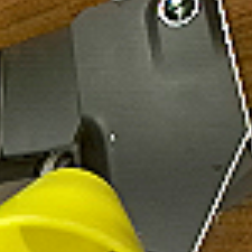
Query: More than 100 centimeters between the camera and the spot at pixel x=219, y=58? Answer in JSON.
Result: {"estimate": false}
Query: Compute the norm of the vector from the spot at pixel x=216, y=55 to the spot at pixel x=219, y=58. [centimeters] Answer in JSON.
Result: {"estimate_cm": 0.7}
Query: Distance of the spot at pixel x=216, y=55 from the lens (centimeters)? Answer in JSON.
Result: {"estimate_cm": 43.2}
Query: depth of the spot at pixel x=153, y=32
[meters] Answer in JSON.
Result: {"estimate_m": 0.465}
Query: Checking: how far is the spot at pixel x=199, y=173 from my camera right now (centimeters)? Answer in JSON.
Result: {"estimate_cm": 40.9}
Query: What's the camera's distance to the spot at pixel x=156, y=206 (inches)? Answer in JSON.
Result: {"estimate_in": 16.4}
